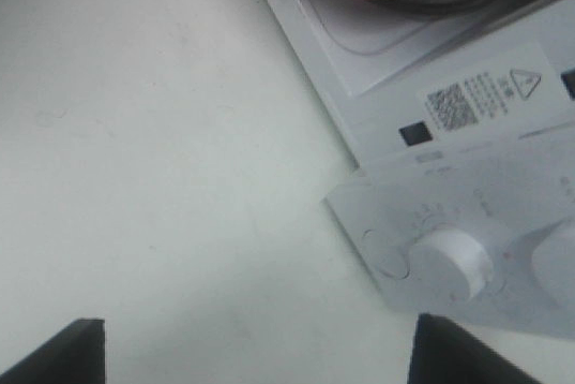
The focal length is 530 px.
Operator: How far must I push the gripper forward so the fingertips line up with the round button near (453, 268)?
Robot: 0.126 m.
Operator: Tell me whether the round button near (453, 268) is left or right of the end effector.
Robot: Right.
